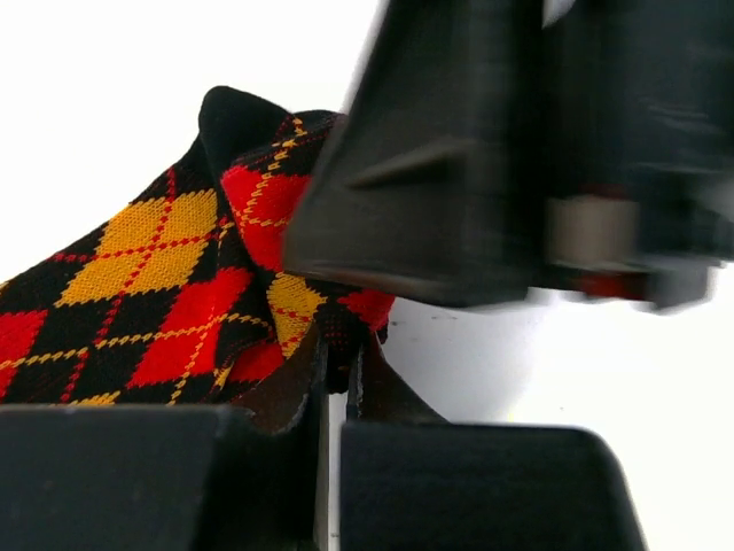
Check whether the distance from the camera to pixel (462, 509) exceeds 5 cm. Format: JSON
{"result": false}
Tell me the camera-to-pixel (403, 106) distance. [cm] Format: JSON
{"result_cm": 9.2}
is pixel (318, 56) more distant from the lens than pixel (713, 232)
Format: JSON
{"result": true}
